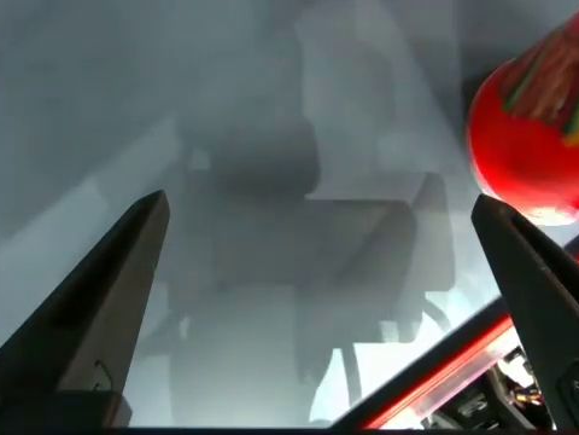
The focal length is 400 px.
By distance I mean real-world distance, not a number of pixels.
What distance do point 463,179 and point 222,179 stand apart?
9.7 cm

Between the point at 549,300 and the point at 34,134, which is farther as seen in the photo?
the point at 34,134

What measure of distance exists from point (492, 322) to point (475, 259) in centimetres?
2.6

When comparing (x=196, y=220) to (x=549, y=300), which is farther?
(x=196, y=220)

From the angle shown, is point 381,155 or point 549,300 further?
point 381,155

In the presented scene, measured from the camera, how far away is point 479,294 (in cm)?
15.6

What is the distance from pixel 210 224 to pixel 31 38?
0.11 meters

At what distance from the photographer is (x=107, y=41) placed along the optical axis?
168mm

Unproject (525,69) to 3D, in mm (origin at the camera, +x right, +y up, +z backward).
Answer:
(74, 46, -124)

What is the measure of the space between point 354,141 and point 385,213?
0.103 feet

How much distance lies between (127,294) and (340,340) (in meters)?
0.09

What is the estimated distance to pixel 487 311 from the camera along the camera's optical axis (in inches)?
6.17

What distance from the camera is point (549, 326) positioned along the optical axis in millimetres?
89

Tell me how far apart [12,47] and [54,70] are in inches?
0.82

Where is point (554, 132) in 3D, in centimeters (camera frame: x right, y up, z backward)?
(7.3, 2.3, -10.8)

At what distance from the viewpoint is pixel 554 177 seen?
4.50 inches

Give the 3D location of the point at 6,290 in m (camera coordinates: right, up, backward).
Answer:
(-0.118, -0.030, -0.166)

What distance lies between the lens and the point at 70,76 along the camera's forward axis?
16.8 cm

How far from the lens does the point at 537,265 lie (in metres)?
0.09

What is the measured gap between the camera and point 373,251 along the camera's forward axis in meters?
0.16

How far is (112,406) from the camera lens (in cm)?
6.4
